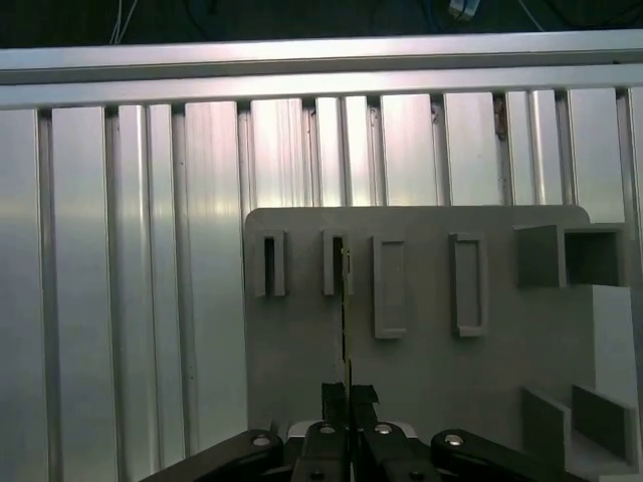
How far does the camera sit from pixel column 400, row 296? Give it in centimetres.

22.3 cm.

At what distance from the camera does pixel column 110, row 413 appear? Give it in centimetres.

23.1 cm.

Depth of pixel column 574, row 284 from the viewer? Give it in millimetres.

235 mm.

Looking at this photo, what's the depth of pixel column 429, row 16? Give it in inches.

43.7 in.

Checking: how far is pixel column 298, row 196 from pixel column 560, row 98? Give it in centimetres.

17.8 cm.

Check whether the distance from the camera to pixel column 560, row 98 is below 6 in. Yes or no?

No.

